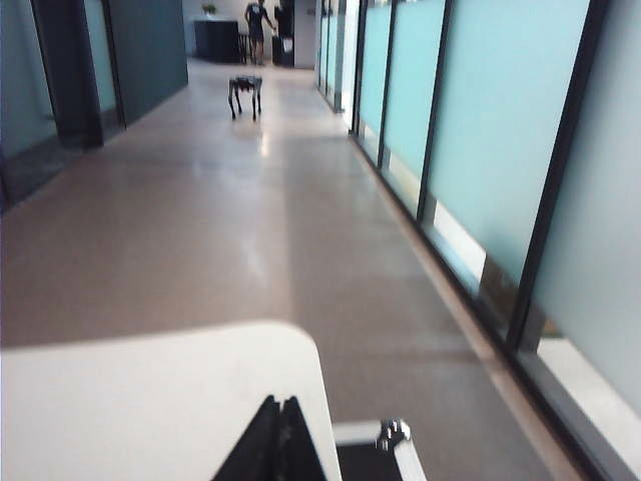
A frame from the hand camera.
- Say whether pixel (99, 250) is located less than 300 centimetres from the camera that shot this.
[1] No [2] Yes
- 2
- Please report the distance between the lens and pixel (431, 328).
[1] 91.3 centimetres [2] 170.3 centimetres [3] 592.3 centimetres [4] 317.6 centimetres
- 2
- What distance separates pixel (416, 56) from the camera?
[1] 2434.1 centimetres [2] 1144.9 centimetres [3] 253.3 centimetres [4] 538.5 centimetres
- 3
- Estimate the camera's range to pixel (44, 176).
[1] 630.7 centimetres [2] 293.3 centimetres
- 2
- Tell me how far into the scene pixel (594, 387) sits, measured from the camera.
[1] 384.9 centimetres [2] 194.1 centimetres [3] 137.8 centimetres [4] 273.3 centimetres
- 3
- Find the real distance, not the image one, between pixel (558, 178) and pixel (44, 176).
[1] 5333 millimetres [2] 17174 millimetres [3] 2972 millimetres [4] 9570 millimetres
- 3
